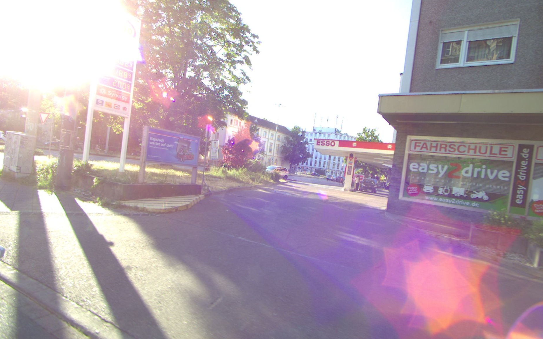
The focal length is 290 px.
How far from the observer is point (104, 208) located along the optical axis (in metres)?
6.36

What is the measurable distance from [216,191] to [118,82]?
7302mm

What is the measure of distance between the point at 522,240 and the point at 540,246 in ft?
2.91

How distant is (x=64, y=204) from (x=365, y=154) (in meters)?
24.8

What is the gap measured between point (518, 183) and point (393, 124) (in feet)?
15.0

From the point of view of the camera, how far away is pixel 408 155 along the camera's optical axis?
11.0 meters

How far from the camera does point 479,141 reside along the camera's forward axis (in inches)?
384

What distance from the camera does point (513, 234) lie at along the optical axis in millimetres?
6323

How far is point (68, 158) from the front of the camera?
763 centimetres

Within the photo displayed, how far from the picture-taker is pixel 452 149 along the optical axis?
10.2m

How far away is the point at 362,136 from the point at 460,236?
164 feet

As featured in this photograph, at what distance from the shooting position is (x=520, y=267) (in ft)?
17.0

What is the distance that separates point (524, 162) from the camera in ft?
29.5

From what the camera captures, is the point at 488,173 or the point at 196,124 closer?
the point at 488,173

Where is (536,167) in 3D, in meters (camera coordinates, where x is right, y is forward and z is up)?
(8.35, 8.96, 0.05)

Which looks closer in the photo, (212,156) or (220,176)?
(220,176)

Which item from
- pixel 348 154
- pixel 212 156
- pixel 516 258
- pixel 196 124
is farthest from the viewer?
pixel 212 156

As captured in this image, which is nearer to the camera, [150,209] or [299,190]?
[150,209]

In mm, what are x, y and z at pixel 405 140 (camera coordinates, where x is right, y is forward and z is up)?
(5185, 11056, 1064)

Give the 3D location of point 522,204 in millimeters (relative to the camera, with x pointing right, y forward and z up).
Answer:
(7973, 9033, -1077)

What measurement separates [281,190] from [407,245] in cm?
1145

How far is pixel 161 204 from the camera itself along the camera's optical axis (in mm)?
6856

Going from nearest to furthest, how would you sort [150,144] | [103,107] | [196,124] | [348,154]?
[150,144], [103,107], [196,124], [348,154]
